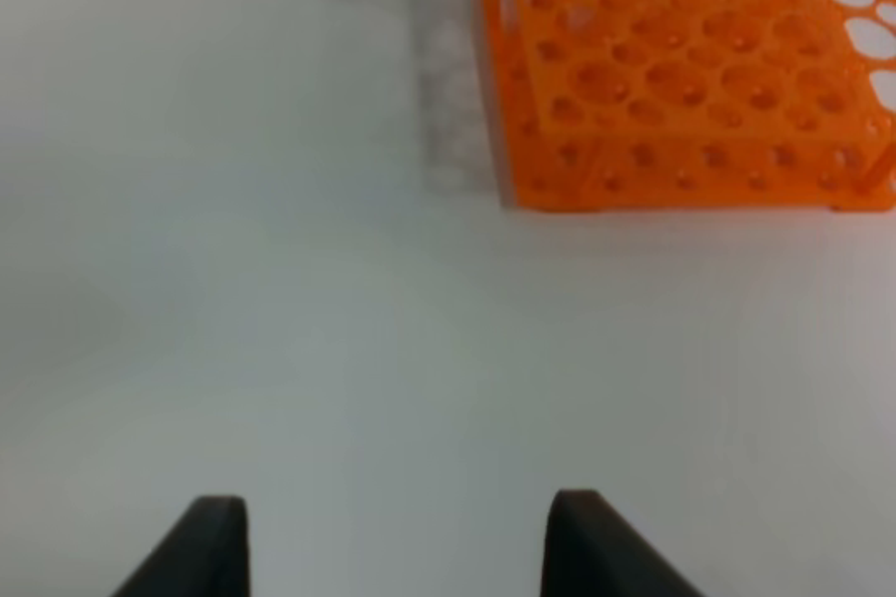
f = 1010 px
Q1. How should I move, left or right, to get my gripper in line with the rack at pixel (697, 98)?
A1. right

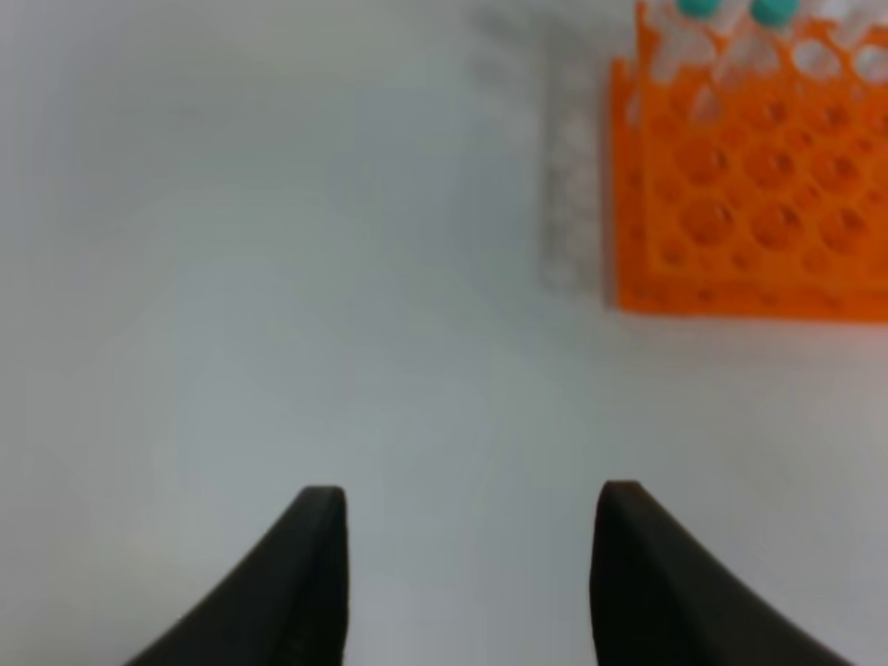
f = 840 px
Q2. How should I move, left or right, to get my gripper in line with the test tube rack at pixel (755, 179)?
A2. right

